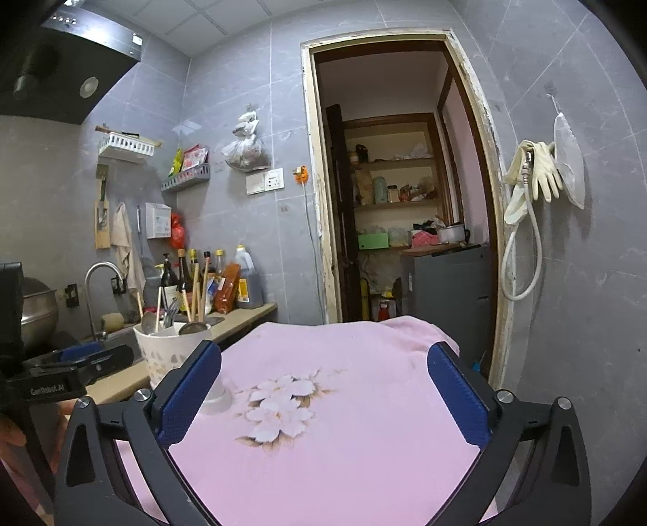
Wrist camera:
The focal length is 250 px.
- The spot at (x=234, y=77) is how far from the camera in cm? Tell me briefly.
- Depth: 95.4 cm.
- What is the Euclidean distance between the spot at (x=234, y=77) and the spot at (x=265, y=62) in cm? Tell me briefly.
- About 18.5 cm.
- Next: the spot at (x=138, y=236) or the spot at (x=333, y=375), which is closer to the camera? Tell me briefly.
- the spot at (x=333, y=375)
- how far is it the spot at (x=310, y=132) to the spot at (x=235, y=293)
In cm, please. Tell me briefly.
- Straight line: 71.7 cm.
